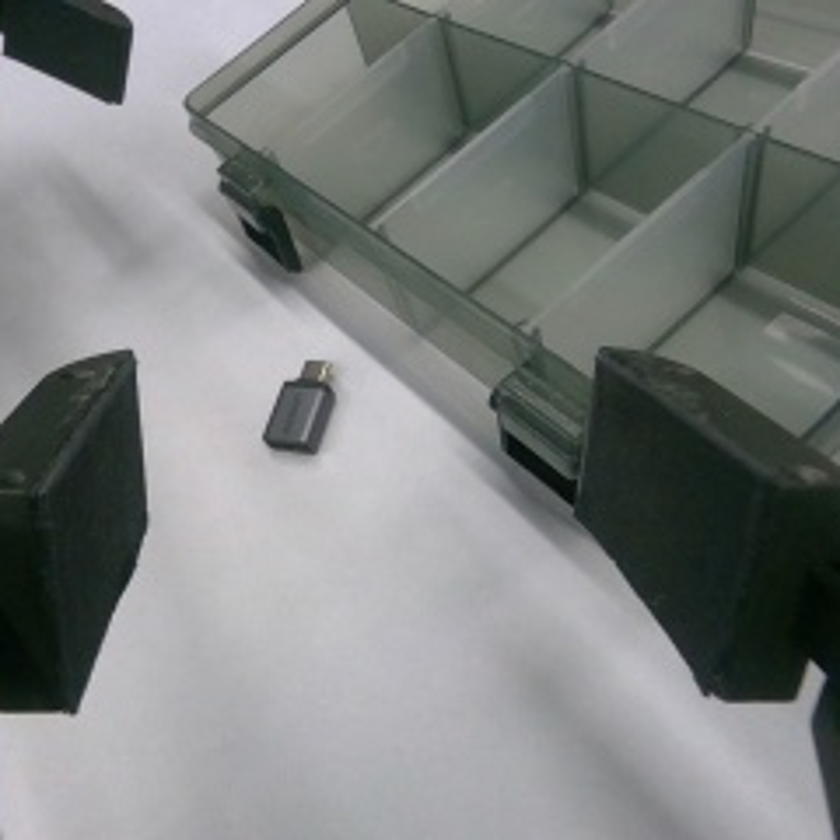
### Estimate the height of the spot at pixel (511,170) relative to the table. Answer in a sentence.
It's 2.7 centimetres up.

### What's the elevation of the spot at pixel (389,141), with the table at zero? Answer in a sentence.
Its height is 2.0 centimetres.

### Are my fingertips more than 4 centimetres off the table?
Yep

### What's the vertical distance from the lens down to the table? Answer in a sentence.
It's 16.2 centimetres up.

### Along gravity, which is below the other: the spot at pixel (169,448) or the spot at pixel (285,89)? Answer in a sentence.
It's the spot at pixel (169,448).

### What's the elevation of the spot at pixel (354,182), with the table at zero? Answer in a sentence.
It's 1.6 centimetres up.

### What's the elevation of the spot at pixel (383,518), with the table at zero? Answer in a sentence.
Its height is 0.0 centimetres.

